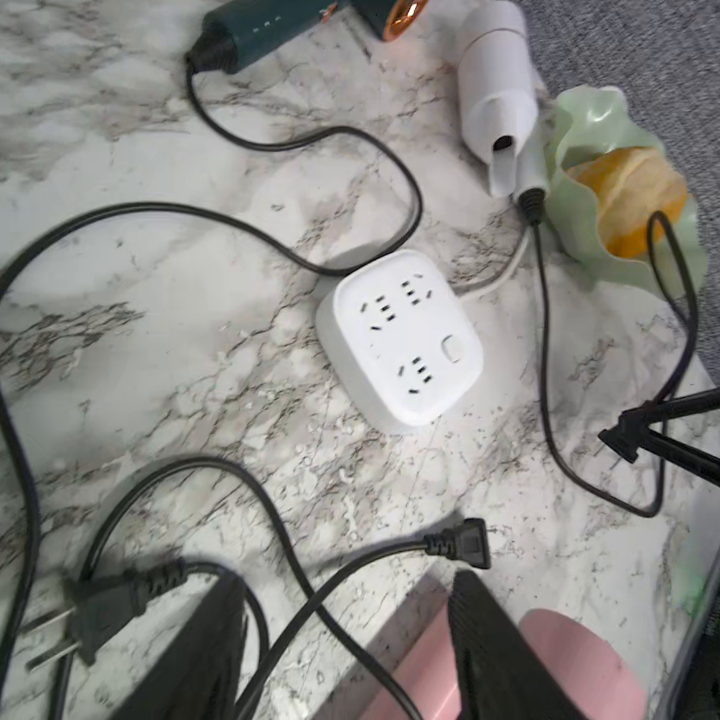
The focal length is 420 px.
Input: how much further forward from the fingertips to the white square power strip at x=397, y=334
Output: 16.5 centimetres.
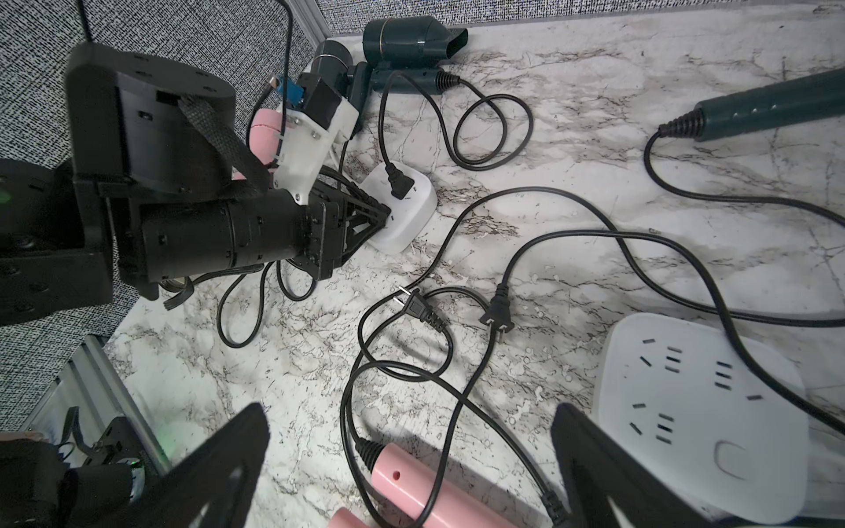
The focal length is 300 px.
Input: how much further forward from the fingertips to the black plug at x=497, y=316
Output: 15.4 centimetres.
